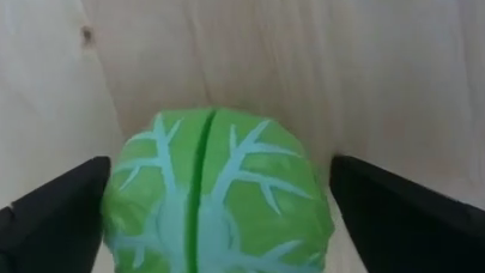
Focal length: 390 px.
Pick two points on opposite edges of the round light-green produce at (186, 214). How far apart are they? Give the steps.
Physical size ~ 4.7 cm
Endpoints: (102, 214), (329, 214)
Size in the image = 329 - 102 = 227 px
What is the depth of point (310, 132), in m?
0.099
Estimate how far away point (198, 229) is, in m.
0.074
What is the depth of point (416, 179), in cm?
9.8
